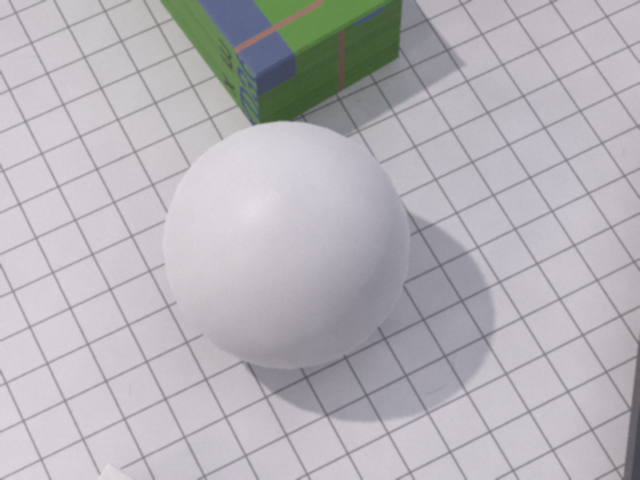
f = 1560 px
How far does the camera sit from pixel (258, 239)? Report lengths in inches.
15.3 inches
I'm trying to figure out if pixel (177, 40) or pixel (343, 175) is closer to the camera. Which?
pixel (343, 175)
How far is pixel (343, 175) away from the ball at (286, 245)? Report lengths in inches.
1.0 inches
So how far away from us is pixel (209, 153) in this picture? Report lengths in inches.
16.2 inches
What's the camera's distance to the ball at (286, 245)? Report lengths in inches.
15.3 inches
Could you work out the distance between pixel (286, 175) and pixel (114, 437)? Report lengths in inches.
3.8 inches
